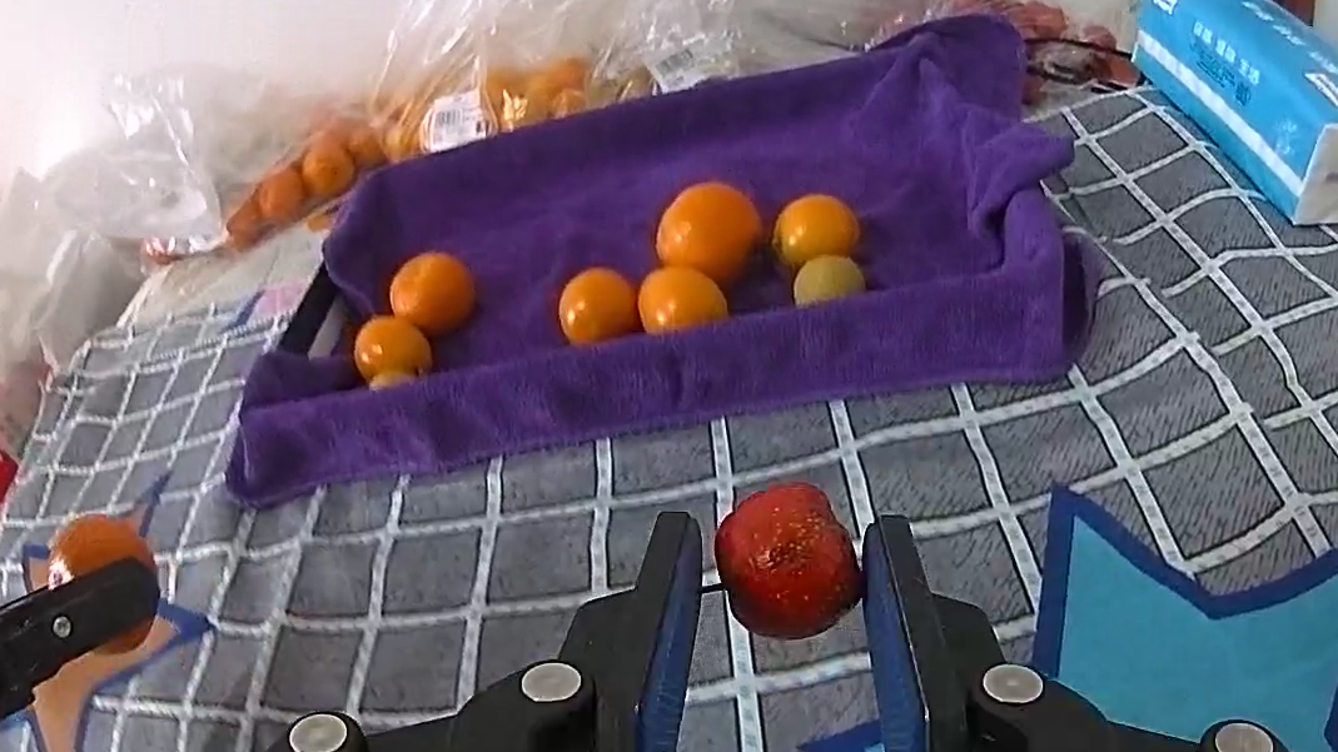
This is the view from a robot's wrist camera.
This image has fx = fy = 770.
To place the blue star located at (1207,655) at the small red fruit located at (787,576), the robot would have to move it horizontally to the left in the image.
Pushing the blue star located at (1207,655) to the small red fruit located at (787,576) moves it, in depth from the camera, closer
